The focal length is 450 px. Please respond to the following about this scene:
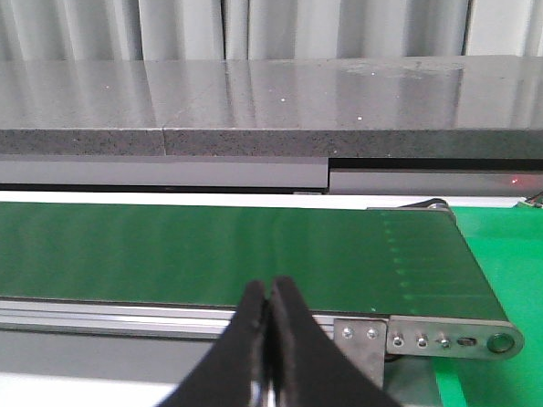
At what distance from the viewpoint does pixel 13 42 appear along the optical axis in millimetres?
1269

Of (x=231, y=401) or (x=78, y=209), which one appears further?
(x=78, y=209)

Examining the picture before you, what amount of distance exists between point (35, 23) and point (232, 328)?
1.421m

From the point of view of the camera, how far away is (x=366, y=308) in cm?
30.2

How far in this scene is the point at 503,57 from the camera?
1.104 metres

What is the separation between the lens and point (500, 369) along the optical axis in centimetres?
34.1

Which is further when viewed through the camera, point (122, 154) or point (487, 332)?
point (122, 154)

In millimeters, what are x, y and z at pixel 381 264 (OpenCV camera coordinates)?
(84, 47, 350)

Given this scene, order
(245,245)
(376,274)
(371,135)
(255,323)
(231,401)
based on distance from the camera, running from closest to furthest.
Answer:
(231,401)
(255,323)
(376,274)
(245,245)
(371,135)

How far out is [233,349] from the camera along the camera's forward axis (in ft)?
0.266

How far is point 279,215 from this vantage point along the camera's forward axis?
1.392ft

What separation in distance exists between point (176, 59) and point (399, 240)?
1056mm

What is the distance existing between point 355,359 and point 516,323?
16.9 cm

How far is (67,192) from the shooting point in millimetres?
669

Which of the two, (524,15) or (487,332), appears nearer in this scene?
(487,332)

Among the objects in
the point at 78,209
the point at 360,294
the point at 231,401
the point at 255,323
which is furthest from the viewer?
the point at 78,209

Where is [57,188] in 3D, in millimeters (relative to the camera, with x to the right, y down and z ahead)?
(-318, -23, 668)

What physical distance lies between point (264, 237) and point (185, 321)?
0.107 meters

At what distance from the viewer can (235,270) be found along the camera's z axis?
34.5 cm

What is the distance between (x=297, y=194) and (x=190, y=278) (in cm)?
32.7

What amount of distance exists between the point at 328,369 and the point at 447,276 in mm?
286

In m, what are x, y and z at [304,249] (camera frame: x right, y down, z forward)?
(0.027, 0.038, 0.370)

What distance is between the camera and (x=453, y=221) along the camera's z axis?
16.11 inches
